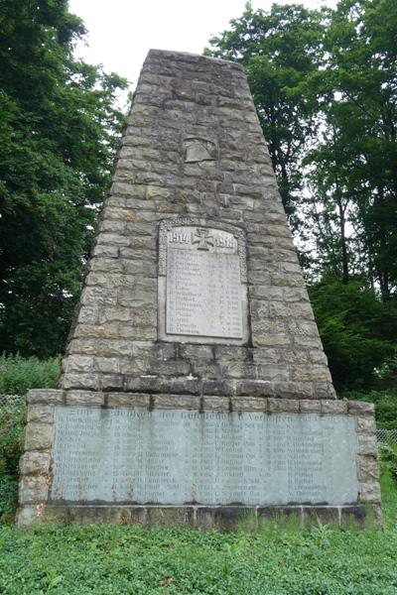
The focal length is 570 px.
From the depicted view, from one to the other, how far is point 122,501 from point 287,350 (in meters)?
2.14

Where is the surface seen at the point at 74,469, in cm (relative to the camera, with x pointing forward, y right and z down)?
(470, -101, 141)

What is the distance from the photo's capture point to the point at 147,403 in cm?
500

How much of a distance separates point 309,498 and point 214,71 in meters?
4.81

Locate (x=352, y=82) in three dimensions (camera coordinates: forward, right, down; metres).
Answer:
(16.50, 4.45, -6.19)

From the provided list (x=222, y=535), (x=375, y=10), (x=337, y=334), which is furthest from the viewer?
(x=375, y=10)

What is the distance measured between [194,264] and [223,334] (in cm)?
78

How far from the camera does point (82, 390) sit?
16.4ft

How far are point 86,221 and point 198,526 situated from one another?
1136 centimetres

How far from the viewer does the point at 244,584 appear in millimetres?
3488

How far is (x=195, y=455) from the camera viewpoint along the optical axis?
16.3ft

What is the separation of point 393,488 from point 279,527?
3132 millimetres

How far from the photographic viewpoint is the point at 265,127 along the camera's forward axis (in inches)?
810

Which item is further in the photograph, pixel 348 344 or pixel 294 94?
pixel 294 94

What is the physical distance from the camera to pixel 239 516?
192 inches

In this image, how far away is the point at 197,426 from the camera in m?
5.06

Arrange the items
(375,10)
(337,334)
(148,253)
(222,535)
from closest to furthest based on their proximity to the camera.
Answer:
1. (222,535)
2. (148,253)
3. (337,334)
4. (375,10)

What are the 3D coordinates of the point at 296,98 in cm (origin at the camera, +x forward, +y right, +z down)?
(1903, 325, -661)

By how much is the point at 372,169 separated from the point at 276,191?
11.9 metres

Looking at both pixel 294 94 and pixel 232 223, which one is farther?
pixel 294 94

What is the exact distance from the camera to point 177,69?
6.58 meters

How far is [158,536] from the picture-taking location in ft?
14.5

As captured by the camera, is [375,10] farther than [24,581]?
Yes
